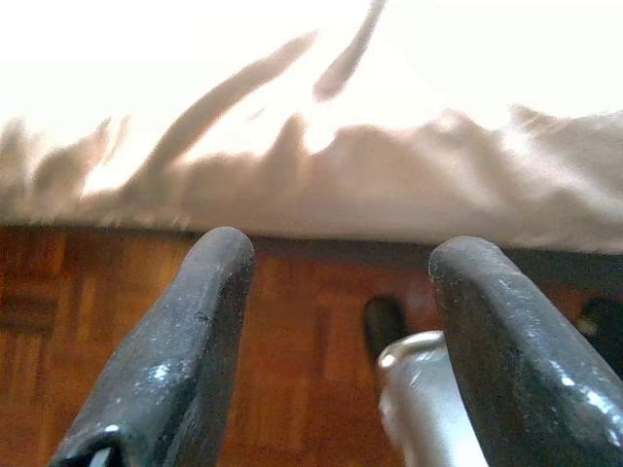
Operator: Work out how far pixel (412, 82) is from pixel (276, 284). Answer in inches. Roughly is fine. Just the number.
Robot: 22
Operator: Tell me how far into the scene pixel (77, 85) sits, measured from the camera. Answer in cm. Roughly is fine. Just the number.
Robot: 33
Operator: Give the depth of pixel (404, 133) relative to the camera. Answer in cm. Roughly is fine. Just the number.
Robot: 28
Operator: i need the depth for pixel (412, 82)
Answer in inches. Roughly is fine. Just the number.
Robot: 11
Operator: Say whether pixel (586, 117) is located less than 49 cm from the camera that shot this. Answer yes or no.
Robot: yes
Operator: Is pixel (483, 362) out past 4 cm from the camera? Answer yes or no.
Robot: yes
